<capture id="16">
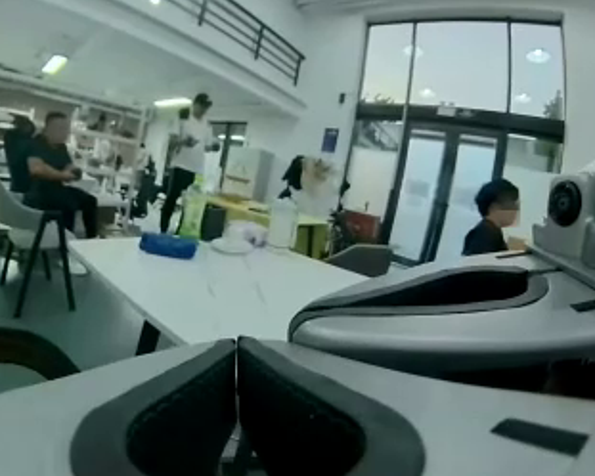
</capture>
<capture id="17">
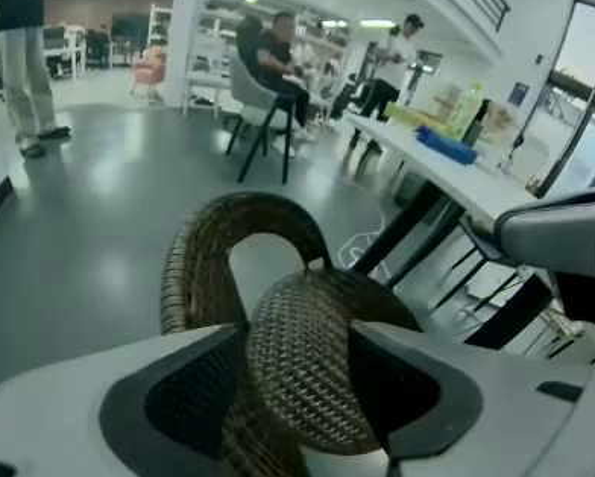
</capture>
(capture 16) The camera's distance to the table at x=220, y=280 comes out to 66 cm.
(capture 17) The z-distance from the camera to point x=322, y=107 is 322 cm.
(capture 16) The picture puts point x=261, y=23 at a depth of 409 cm.
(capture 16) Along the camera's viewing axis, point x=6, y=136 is 140 cm out.
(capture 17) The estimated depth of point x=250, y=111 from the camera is 132 cm.
